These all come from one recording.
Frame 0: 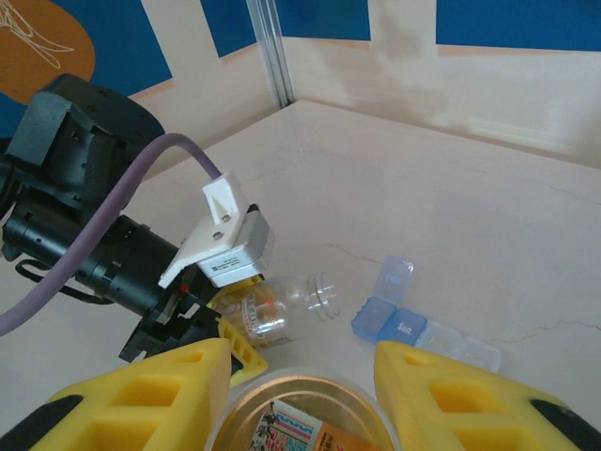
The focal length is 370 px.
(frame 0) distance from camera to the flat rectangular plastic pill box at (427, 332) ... 30.1 cm
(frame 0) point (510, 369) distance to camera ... 28.5 cm
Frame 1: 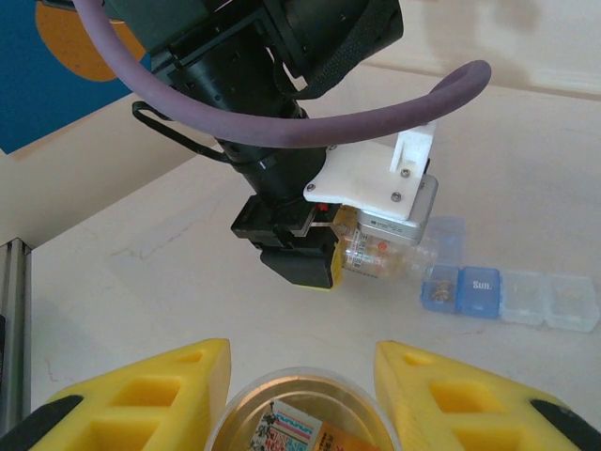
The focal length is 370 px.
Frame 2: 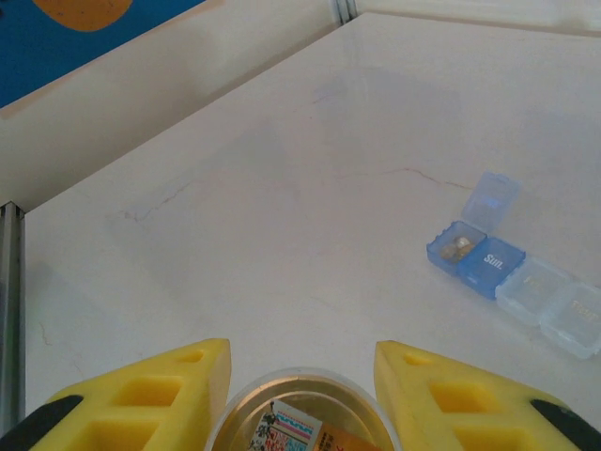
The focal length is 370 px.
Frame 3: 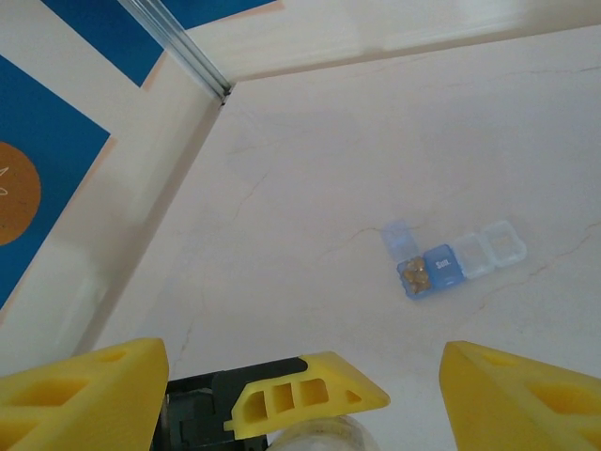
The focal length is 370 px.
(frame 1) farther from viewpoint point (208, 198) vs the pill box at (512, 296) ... Point (208, 198)
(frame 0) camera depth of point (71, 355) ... 39.1 cm
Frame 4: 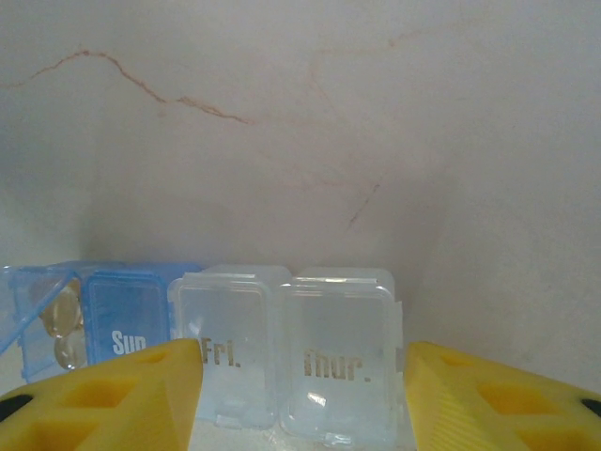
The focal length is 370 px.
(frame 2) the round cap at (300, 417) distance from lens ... 8.1 cm
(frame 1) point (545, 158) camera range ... 39.7 cm
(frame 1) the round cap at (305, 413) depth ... 8.5 cm
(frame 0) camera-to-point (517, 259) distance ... 36.5 cm
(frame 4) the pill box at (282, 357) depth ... 8.9 cm
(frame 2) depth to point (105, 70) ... 59.7 cm
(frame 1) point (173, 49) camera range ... 19.1 cm
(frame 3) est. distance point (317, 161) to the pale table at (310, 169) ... 1.6 cm
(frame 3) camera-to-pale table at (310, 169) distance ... 54.5 cm
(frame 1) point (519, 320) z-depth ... 27.0 cm
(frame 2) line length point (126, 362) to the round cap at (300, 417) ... 28.6 cm
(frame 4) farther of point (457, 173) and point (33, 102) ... Point (33, 102)
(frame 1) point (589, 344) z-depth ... 25.0 cm
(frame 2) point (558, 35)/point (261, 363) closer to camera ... Point (261, 363)
